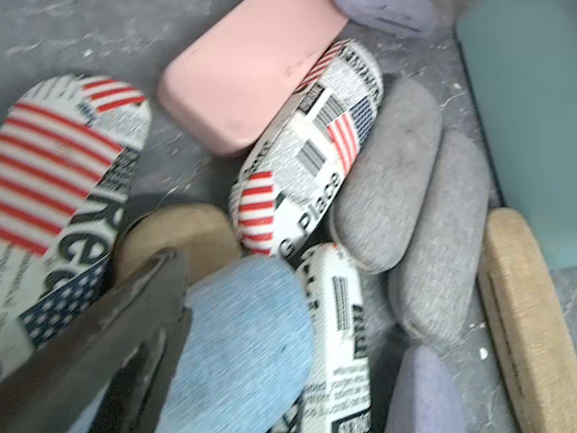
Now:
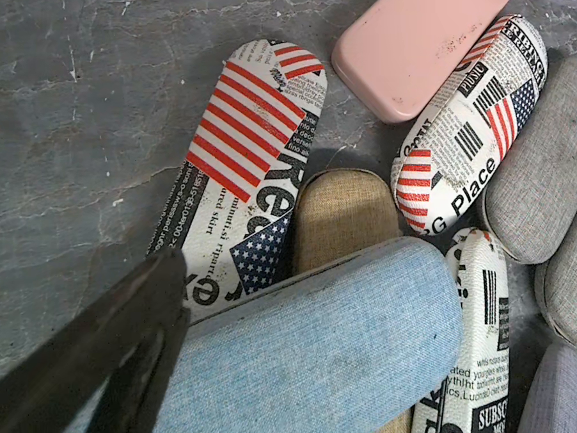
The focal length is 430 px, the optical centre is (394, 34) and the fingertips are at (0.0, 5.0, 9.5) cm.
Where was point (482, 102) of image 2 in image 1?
[324, 118]
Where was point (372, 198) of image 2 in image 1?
[208, 231]
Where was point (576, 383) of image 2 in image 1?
[434, 375]
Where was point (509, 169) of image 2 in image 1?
[353, 181]
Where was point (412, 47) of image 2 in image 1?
[247, 72]
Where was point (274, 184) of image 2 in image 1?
[82, 229]
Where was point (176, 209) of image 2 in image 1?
out of view
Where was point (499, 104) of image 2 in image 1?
[339, 120]
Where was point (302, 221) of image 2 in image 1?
[121, 268]
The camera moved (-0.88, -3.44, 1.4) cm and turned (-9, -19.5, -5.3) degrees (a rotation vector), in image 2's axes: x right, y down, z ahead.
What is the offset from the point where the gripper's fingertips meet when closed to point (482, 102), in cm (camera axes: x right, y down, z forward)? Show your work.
Match in image 1: (324, 118)
Lens distortion: small
Without the rotation = (324, 118) rotated by (9, 19.5, 5.3) degrees = (468, 49)
Disparity in y = 49 - 102 = -53 px
Pixels from centre = 49 - 34 = 15 px
Depth = (focal length × move down - pixels from centre × move ahead) / disparity = (430 × (-3.44) - 15 × 1.4) / (-53) = (-1479.2 - 21) / (-53) = -1500.2 / (-53) = 28.3 cm
Right of the camera ≈ 5.8 cm
Down from the camera ≈ 4.2 cm
Offset = (right, down, depth) - fingertips = (5.8, 4.2, 28.3) - (0.0, 5.0, 9.5) = (5.8, -0.8, 18.8) cm
Would closing now pinch that exact spot? no
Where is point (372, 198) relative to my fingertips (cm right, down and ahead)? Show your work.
Match in image 1: (208, 231)
Lens distortion: small
Without the rotation = (208, 231) rotated by (9, 19.5, 5.3) degrees = (358, 132)
Disparity in y = 132 - 198 = -66 px
Pixels from centre = 132 - 34 = 98 px
Depth = (focal length × move down - pixels from centre × move ahead) / disparity = (430 × (-3.44) - 98 × 1.4) / (-66) = (-1479.2 - 137.2) / (-66) = -1616.4 / (-66) = 24.5 cm
Right of the camera ≈ -1.3 cm
Down from the camera ≈ 8.8 cm
Offset = (right, down, depth) - fingertips = (-1.3, 8.8, 24.5) - (0.0, 5.0, 9.5) = (-1.3, 3.8, 15.0) cm
Would closing now pinch that exact spot? no
